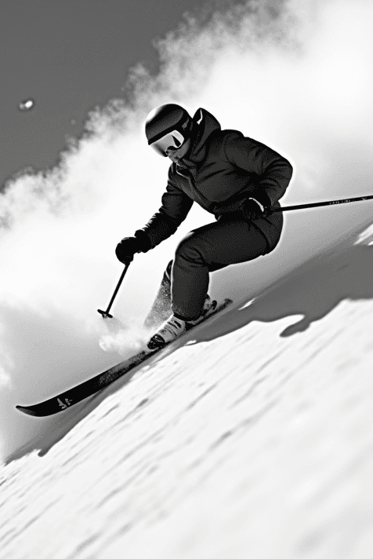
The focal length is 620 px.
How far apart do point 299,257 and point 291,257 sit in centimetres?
8

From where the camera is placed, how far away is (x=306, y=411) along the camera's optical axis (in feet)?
7.47

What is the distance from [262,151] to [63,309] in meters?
2.78

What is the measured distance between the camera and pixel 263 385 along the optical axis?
285 cm

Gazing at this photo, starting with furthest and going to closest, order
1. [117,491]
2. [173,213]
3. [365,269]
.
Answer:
1. [173,213]
2. [365,269]
3. [117,491]

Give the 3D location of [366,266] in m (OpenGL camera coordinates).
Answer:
(1.06, 0.08, -3.64)

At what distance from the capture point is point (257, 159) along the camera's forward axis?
4.60 meters

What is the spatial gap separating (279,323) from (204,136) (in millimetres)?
1734

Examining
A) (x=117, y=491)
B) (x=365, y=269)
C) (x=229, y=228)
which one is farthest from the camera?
(x=229, y=228)

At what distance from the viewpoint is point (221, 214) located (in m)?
4.88

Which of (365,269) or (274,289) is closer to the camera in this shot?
(365,269)

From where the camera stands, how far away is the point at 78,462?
136 inches

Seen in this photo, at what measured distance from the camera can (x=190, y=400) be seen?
10.7ft

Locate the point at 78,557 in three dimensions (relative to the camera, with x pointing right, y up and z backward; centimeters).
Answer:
(-40, -104, -232)

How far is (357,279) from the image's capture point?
11.4ft

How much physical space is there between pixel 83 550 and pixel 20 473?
6.11 feet

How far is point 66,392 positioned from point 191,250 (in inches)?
62.4

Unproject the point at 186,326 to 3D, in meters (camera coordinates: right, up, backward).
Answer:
(0.00, -0.39, -5.07)

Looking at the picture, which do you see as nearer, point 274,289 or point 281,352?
point 281,352

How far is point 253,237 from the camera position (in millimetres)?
4637

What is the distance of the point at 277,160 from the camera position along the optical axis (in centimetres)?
453

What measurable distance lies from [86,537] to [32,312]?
12.4 ft

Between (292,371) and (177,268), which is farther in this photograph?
(177,268)
